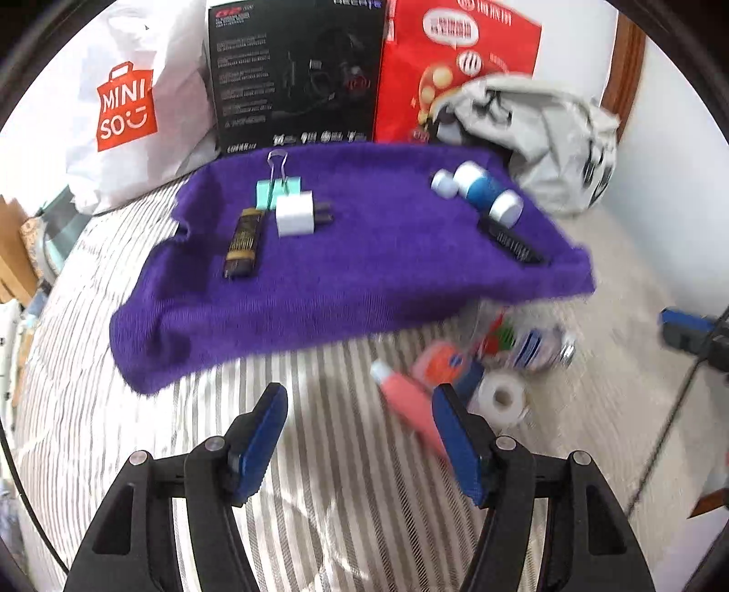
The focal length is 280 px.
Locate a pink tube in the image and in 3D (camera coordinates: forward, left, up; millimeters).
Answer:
[406, 405], at (140, -24, -47)

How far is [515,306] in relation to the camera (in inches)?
7.65

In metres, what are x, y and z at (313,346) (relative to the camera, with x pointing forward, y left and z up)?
(0.167, 0.028, -0.019)

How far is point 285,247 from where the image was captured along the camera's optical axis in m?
0.21

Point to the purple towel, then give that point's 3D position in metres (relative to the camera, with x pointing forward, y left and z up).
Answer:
(365,283), at (0.148, -0.003, 0.017)

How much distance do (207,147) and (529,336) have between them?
1.345 ft

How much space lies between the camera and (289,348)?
0.16 meters

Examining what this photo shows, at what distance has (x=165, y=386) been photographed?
142 millimetres

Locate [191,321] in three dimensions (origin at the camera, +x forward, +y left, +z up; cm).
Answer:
(13.1, 9.1, -0.3)

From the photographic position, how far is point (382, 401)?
15.1cm

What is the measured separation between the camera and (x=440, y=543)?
0.10 metres

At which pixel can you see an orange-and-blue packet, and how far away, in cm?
(440, 362), 14.6 cm

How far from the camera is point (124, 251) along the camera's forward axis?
0.21 m

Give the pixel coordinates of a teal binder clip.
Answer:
(279, 187)

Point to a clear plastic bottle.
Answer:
(536, 344)

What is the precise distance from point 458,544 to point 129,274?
12.71 inches

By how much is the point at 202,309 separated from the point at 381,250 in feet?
0.45

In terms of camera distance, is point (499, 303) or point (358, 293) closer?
point (358, 293)

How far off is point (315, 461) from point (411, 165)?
0.995 ft

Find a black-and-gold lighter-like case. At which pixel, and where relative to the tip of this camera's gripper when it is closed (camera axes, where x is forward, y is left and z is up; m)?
(244, 244), offset (0.064, 0.087, 0.089)

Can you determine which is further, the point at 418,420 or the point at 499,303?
the point at 499,303

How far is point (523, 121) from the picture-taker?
0.740ft
